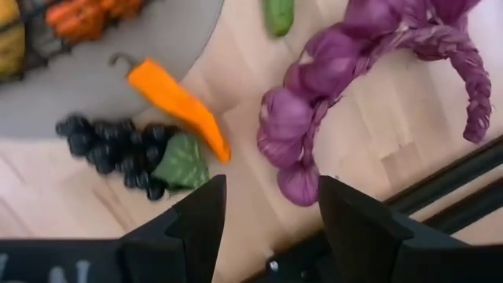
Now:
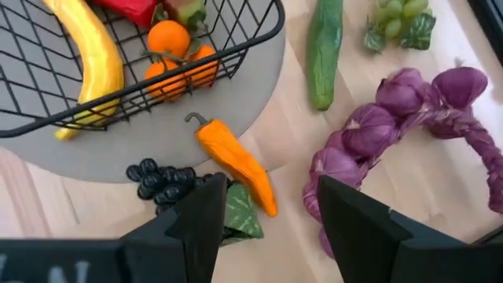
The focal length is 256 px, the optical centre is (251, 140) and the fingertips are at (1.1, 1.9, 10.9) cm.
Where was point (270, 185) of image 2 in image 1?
[220, 129]
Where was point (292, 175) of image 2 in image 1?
[248, 115]
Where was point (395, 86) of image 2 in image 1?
[364, 3]
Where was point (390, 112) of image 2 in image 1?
[354, 37]
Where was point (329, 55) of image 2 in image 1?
out of view
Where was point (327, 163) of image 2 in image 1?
[273, 108]
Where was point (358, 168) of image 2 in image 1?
[314, 110]
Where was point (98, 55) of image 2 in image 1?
out of view
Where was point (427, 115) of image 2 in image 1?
[406, 35]
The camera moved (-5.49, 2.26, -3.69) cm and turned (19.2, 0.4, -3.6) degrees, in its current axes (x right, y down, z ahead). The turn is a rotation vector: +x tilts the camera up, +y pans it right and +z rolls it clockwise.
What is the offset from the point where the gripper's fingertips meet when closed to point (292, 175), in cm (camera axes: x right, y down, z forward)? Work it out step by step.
Same point in image 1: (248, 115)
Lens distortion: small
Corrected for the turn = (248, 115) rotated by (-19.2, -0.4, 3.6) degrees = (245, 202)
Disparity in x = 245 − 292 = -47 px
Pixels from centre = 245 − 251 = -6 px
Depth = (focal length × move right − pixels from centre × move ahead) ÷ disparity = (256 × (-5.49) − (-6) × (-3.69)) ÷ (-47) = (-1405.44 − 22.14) ÷ (-47) = -1427.58 ÷ (-47) = 30.4 cm
Right of the camera = (x − centre x) × depth ÷ focal length = (292 − 251) × 30.4 ÷ 256 = 4.9 cm
Down from the camera = (y − centre y) × depth ÷ focal length = (175 − 140) × 30.4 ÷ 256 = 4.2 cm
Offset = (right, down, depth) − fingertips = (4.9, 4.2, 30.4) − (1.1, 1.9, 10.9) = (3.8, 2.3, 19.5) cm
Between the fingers? no
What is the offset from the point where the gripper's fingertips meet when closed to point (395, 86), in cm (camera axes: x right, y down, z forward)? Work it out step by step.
Same point in image 1: (364, 3)
Lens distortion: small
Corrected for the turn = (364, 3) rotated by (-19.2, -0.4, 3.6) degrees = (355, 106)
Disparity in x = 355 − 395 = -40 px
Pixels from centre = 355 − 251 = 104 px
Depth = (focal length × move right − pixels from centre × move ahead) ÷ disparity = (256 × (-5.49) − 104 × (-3.69)) ÷ (-40) = (-1405.44 − (-383.76)) ÷ (-40) = -1021.68 ÷ (-40) = 25.5 cm
Right of the camera ≈ 14.5 cm
Down from the camera ≈ -5.4 cm
Offset = (right, down, depth) − fingertips = (14.5, -5.4, 25.5) − (1.1, 1.9, 10.9) = (13.4, -7.3, 14.6) cm
Between the fingers? no
